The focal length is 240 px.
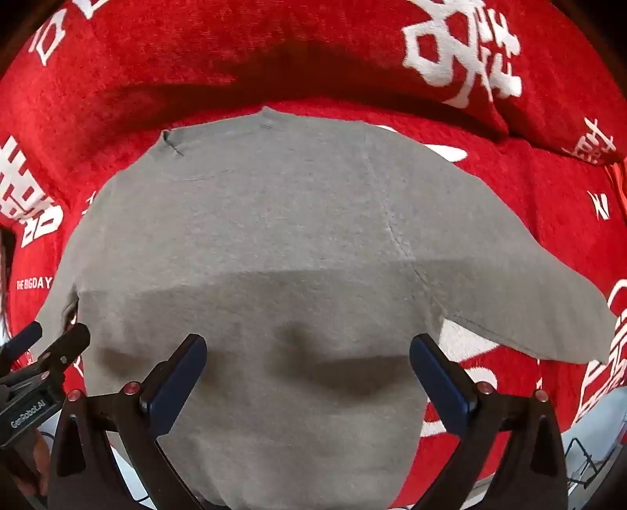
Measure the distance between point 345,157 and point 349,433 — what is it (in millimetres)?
238

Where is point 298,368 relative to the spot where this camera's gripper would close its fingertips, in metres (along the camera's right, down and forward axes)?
(-0.009, 0.039, 0.043)

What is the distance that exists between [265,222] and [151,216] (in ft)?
0.45

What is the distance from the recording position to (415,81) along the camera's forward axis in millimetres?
187

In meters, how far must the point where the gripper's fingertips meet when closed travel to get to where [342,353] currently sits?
0.06

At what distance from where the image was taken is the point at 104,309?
0.20m

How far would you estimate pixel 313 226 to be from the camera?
19.6 centimetres

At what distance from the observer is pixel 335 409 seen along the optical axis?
0.16 m

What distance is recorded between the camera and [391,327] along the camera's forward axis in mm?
171

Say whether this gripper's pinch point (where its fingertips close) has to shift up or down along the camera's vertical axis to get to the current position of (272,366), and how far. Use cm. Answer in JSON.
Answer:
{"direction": "down", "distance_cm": 3.9}

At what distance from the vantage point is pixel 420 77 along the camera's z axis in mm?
179

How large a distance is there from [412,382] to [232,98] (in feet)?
1.14

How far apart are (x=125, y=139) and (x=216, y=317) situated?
30.8 centimetres

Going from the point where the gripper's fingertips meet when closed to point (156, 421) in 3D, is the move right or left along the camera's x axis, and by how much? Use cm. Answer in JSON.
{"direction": "left", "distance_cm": 5.5}

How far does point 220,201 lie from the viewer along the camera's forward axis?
0.21 meters

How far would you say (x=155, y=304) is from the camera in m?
0.19

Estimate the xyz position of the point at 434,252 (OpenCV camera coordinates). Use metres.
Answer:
(0.102, -0.013, 0.177)

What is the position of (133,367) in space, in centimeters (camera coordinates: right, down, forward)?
(-17.8, 10.1, 18.2)

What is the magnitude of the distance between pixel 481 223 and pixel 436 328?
0.357 feet

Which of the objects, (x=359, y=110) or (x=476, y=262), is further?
(x=359, y=110)

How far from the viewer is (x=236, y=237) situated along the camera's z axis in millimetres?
200

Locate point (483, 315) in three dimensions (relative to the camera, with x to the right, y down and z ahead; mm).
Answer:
(149, 40, 164)

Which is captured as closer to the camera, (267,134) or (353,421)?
(353,421)

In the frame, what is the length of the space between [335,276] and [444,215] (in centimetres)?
11.1
